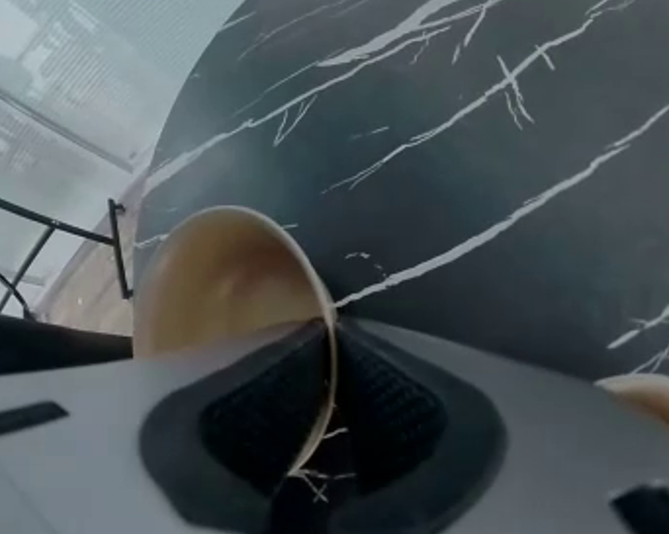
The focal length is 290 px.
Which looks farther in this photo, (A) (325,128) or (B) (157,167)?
(B) (157,167)

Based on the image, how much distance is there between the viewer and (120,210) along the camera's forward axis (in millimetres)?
1410

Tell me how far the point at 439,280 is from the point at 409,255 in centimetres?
2.0

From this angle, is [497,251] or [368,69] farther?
[368,69]

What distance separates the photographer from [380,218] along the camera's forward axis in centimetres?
16.3

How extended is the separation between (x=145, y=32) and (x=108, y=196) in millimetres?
963

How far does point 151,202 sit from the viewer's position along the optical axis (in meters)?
0.233

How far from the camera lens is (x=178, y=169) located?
0.745 feet

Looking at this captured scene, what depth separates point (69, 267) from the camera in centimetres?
155.7

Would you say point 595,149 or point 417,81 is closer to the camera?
point 595,149

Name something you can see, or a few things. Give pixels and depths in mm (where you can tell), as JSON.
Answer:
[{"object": "tan round bowl", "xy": [214, 276]}, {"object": "black marble table", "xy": [523, 65], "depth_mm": 139}]

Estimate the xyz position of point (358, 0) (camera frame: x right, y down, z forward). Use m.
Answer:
(0.024, -0.231, 0.189)

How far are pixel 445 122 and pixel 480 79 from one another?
0.134 feet

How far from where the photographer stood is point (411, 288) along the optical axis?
15.4cm

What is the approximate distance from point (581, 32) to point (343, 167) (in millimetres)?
198

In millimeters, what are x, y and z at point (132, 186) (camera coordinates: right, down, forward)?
(-1140, -386, 1417)

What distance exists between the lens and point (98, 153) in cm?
118.1

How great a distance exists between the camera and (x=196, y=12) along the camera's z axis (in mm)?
849
